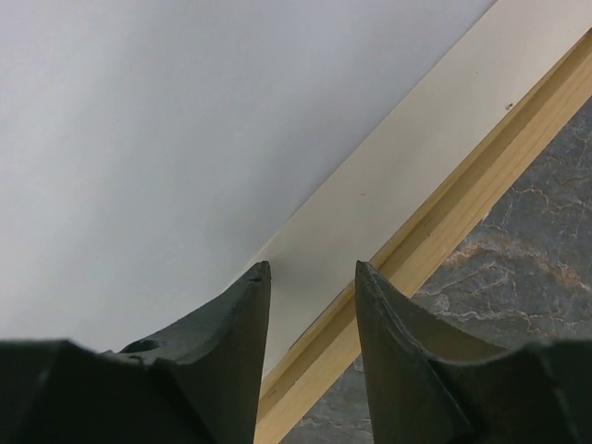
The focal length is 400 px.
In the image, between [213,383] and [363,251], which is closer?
[213,383]

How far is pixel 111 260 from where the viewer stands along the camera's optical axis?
143 mm

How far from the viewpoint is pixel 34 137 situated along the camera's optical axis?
12.6 cm

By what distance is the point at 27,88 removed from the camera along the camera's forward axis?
0.122m

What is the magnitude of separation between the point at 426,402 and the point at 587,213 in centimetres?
20.4

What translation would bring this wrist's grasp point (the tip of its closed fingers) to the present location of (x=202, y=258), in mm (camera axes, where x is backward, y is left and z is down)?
(-3, 41, -4)

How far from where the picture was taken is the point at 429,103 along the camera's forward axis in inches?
6.23

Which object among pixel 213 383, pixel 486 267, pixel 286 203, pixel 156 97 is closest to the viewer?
pixel 213 383

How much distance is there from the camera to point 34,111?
0.124m

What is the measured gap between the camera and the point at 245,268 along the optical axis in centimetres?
15.8

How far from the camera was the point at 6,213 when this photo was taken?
13.0 centimetres

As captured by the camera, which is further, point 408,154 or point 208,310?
point 408,154

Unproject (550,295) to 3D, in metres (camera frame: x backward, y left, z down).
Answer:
(-0.213, -0.141, 0.041)

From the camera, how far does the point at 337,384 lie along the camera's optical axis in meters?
0.188

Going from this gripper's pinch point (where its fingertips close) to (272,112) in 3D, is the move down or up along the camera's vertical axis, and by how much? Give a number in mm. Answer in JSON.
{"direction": "up", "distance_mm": 57}

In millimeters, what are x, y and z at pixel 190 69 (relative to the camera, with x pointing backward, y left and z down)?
(-132, 34, -50)

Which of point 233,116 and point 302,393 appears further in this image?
point 302,393

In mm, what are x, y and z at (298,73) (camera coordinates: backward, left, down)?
(-141, -1, -52)

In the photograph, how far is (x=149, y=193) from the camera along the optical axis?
14.0cm

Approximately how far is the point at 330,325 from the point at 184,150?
94 mm

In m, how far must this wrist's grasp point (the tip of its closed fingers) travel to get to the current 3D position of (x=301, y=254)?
0.014

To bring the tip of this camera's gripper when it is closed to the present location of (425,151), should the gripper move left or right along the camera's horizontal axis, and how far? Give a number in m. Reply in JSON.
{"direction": "right", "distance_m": 0.048}

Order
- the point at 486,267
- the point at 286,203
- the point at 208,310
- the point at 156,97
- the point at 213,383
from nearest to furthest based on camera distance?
the point at 213,383, the point at 208,310, the point at 156,97, the point at 286,203, the point at 486,267

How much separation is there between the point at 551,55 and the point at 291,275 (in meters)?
0.146

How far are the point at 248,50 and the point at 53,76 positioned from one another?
6.0 cm

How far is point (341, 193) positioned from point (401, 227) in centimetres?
3.2
